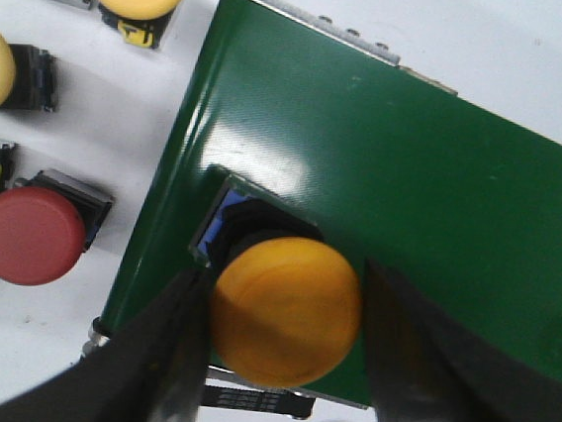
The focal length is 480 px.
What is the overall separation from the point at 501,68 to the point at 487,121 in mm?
96

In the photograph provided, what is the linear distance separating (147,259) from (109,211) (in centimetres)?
7.4

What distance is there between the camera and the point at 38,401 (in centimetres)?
6.7

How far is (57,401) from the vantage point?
0.067 metres

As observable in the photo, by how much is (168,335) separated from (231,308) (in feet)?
0.096

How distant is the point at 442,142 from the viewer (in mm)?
219

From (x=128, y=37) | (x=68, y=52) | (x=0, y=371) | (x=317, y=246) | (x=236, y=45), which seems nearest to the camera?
(x=317, y=246)

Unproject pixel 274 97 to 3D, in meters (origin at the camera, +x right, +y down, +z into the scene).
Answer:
(-0.003, -0.047, 0.201)

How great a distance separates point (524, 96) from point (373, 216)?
0.514 ft

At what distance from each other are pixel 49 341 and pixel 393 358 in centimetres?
22.4

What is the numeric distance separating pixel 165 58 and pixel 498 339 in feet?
0.724

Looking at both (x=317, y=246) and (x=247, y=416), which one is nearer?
(x=317, y=246)

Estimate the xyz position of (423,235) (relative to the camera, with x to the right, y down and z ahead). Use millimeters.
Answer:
(66, 11, 225)

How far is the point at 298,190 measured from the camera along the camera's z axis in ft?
0.689

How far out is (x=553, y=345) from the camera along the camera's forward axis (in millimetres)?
249

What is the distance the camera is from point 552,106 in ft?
1.005

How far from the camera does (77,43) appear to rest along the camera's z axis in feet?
0.803

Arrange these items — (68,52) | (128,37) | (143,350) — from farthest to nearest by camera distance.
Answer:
(68,52), (128,37), (143,350)

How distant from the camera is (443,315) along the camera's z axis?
0.096m

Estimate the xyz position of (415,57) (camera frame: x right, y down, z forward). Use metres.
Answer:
(0.079, -0.090, 0.282)

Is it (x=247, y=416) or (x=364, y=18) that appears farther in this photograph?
(x=247, y=416)

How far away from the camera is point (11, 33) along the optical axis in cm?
23.8

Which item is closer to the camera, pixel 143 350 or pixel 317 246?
pixel 143 350
